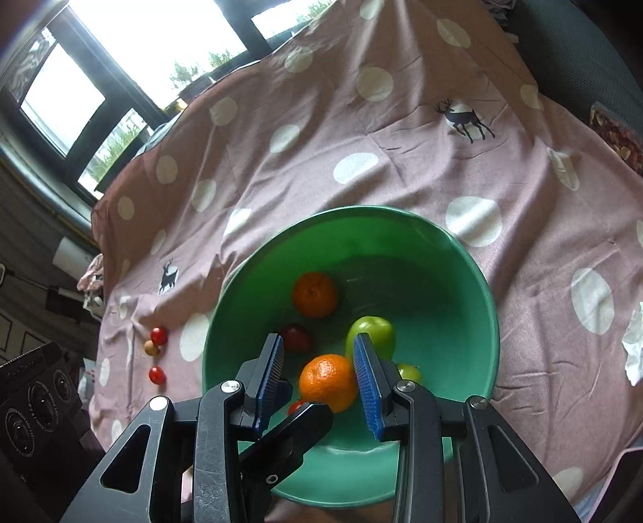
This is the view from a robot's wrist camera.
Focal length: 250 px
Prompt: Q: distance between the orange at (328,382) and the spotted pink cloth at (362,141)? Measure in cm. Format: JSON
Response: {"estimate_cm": 35.3}

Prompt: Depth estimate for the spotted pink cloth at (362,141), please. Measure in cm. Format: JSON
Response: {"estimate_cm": 35.3}

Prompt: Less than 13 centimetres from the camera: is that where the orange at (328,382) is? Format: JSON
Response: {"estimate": false}

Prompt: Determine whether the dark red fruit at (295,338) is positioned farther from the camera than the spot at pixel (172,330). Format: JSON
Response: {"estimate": false}

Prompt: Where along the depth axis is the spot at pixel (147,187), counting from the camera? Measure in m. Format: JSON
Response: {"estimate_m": 0.499}

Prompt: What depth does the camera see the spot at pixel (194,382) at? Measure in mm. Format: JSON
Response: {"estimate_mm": 274}

